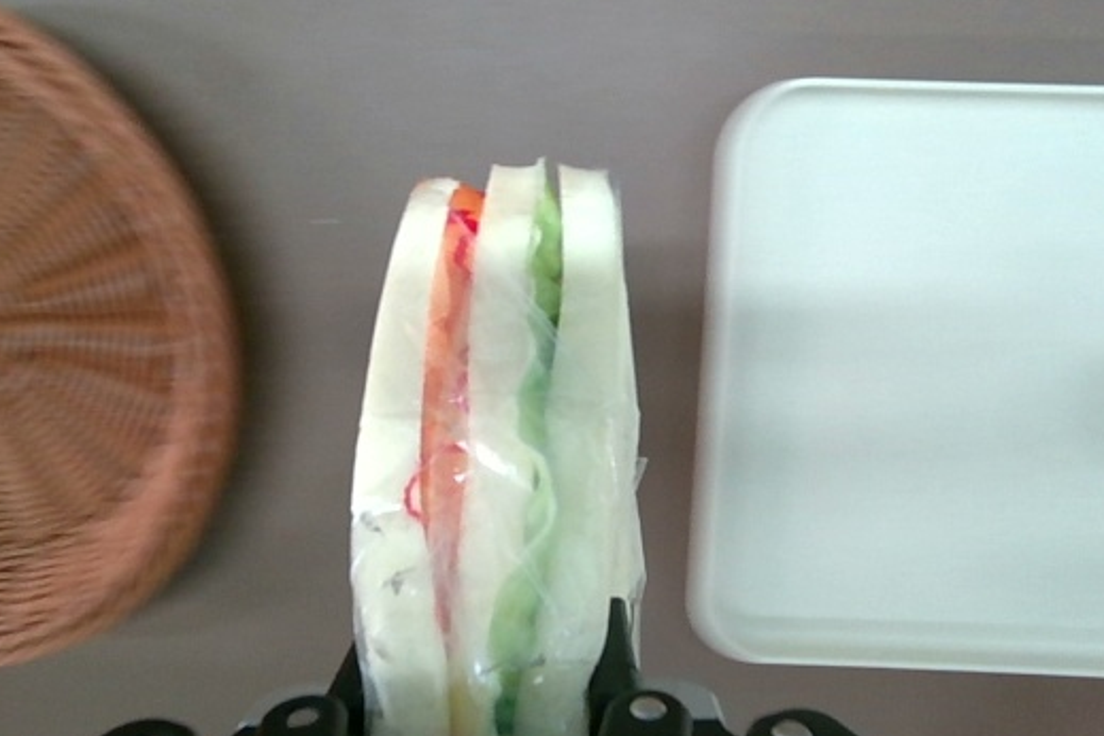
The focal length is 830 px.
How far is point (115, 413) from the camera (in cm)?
37.0
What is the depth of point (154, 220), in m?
0.31
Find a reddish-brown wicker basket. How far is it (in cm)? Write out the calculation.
Location: (49, 345)
Endpoints: (51, 41), (51, 649)
Size in pixels = 649 - 41 = 608 px
Real size ≈ 24.8 cm
Distance from the camera = focal length · real size / size in pixels = 830 · 24.8 / 608 = 33.9 cm
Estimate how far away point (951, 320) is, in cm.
35.5
